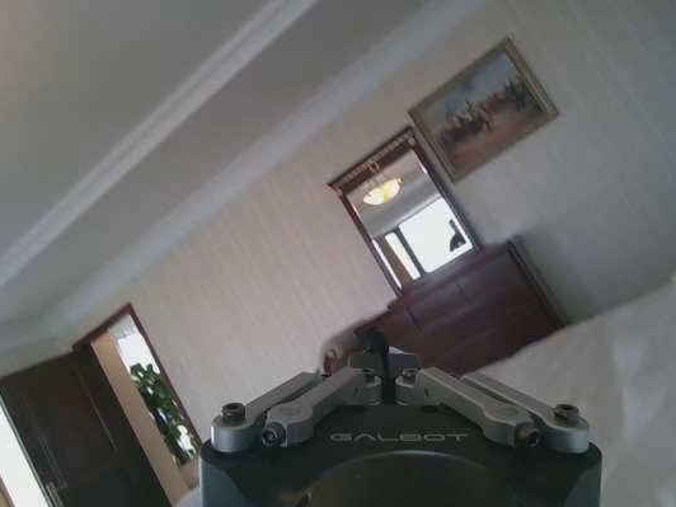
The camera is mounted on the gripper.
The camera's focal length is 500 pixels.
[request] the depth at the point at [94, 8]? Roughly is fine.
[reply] roughly 212 centimetres
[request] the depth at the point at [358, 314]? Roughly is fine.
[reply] roughly 372 centimetres
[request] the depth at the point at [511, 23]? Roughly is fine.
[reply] roughly 310 centimetres
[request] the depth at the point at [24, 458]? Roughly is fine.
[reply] roughly 413 centimetres
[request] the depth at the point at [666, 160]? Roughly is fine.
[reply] roughly 283 centimetres
